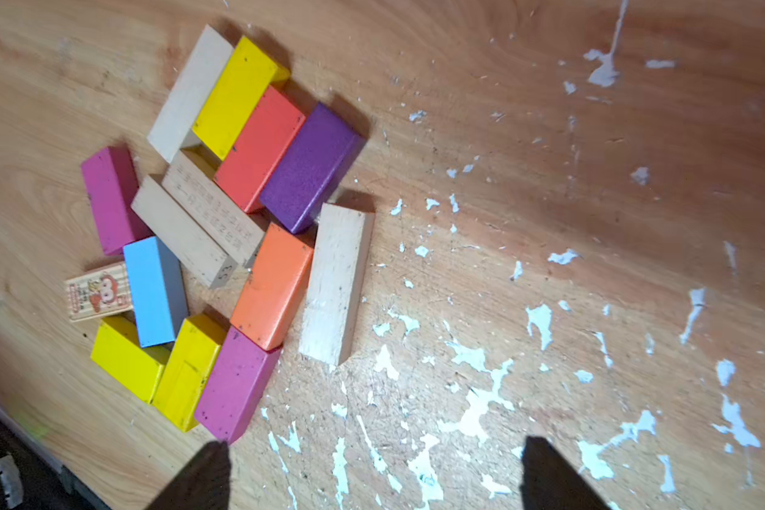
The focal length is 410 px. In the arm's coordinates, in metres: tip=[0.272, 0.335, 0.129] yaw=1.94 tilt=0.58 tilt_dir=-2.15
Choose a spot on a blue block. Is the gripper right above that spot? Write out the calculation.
Blue block: at (151, 263)
Going straight down, the gripper lands at: (463, 340)
Error right in the image ≈ -0.186 m
Error up in the image ≈ 0.030 m
Image right, in the arm's axes = (cos(yaw), sin(yaw)) = (cos(1.94), sin(1.94)) = (-0.361, 0.933)
Image up, in the arm's axes = (-sin(yaw), cos(yaw)) = (-0.933, -0.361)
Move = error right × image right + error up × image up = -0.186 × (-0.361, 0.933) + 0.030 × (-0.933, -0.361) = (0.039, -0.184) m
New position = tip + move = (0.272, 0.335) + (0.039, -0.184) = (0.311, 0.151) m
Distance to move = √(0.039² + (-0.184)²) = 0.188 m
Lined up (within 0.02 m)? 0.188 ≥ 0.02, so no
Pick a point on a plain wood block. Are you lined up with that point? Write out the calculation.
Plain wood block: at (347, 225)
Going straight down, the gripper lands at: (463, 340)
Error right in the image ≈ -0.056 m
Error up in the image ≈ 0.053 m
Image right, in the arm's axes = (cos(yaw), sin(yaw)) = (cos(1.94), sin(1.94)) = (-0.361, 0.933)
Image up, in the arm's axes = (-sin(yaw), cos(yaw)) = (-0.933, -0.361)
Move = error right × image right + error up × image up = -0.056 × (-0.361, 0.933) + 0.053 × (-0.933, -0.361) = (-0.029, -0.071) m
New position = tip + move = (0.272, 0.335) + (-0.029, -0.071) = (0.243, 0.264) m
Distance to move = √((-0.029)² + (-0.071)²) = 0.077 m
Lined up (within 0.02 m)? 0.077 ≥ 0.02, so no
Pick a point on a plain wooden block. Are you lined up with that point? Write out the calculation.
Plain wooden block: at (233, 228)
Going straight down, the gripper lands at: (463, 340)
Error right in the image ≈ -0.126 m
Error up in the image ≈ 0.051 m
Image right, in the arm's axes = (cos(yaw), sin(yaw)) = (cos(1.94), sin(1.94)) = (-0.361, 0.933)
Image up, in the arm's axes = (-sin(yaw), cos(yaw)) = (-0.933, -0.361)
Move = error right × image right + error up × image up = -0.126 × (-0.361, 0.933) + 0.051 × (-0.933, -0.361) = (-0.002, -0.136) m
New position = tip + move = (0.272, 0.335) + (-0.002, -0.136) = (0.270, 0.199) m
Distance to move = √((-0.002)² + (-0.136)²) = 0.136 m
Lined up (within 0.02 m)? 0.136 ≥ 0.02, so no
